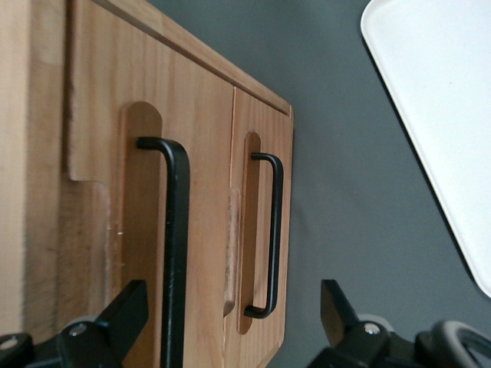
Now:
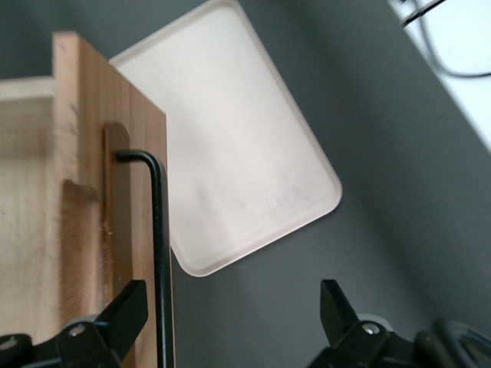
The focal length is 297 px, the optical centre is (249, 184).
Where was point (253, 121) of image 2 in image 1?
out of view
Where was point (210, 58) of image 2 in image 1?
out of view
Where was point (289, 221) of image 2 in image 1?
out of view
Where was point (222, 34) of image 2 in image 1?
out of view
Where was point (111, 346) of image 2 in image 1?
on the gripper
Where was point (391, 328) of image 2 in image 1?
on the gripper
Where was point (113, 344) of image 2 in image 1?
on the gripper
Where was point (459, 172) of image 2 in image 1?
out of view
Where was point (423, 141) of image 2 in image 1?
out of view
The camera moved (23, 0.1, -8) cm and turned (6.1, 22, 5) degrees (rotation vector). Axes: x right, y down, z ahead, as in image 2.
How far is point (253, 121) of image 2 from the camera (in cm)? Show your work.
Match in image 1: out of view, so can't triangulate
Depth ≈ 46.7 cm
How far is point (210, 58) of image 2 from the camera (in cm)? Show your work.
Match in image 1: out of view, so can't triangulate
Depth ≈ 48.1 cm
